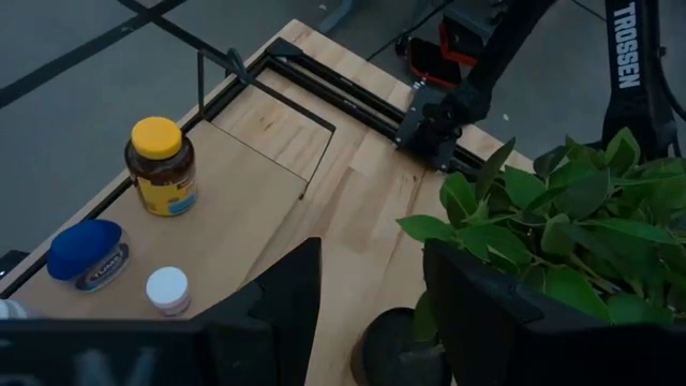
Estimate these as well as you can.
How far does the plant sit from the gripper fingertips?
13.2 cm
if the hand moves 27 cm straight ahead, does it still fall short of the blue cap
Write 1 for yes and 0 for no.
0
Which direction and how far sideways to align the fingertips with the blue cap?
left: 26.2 cm
